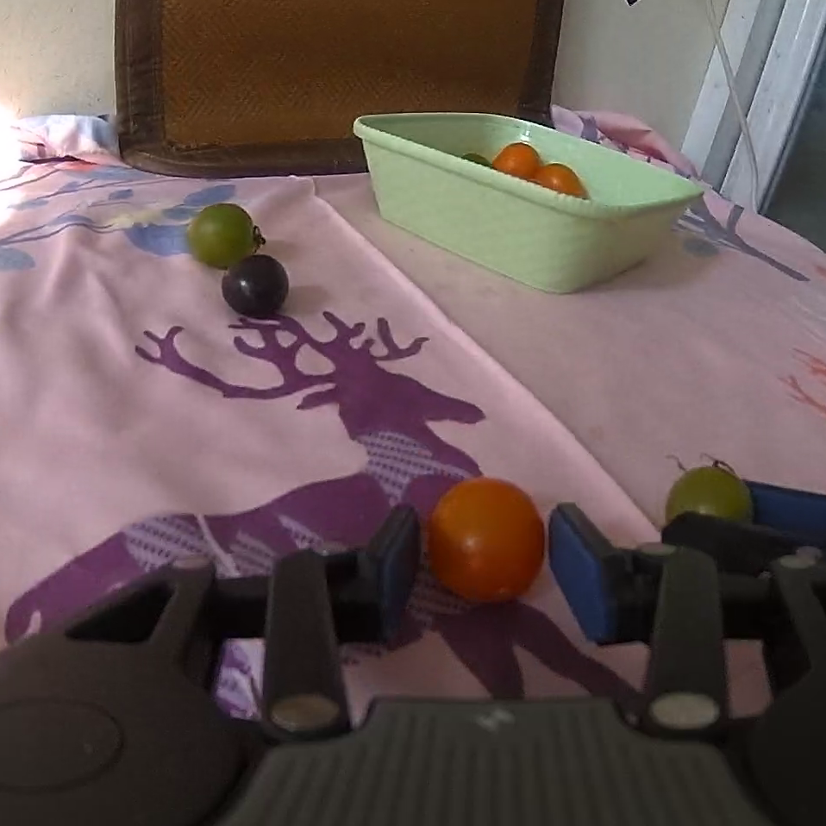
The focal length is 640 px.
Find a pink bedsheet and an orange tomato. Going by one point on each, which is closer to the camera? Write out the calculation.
Pink bedsheet: pixel (30, 402), depth: about 16.6 cm
Orange tomato: pixel (485, 534), depth: about 13.8 cm
Depths: 13.8 < 16.6
Closer to the camera: orange tomato
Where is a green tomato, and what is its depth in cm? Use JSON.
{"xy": [222, 234], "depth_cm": 25.5}
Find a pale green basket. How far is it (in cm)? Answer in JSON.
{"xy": [557, 242], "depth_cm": 29.3}
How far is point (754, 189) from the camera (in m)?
0.686
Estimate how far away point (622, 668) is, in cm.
14.9
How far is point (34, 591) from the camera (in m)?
0.117
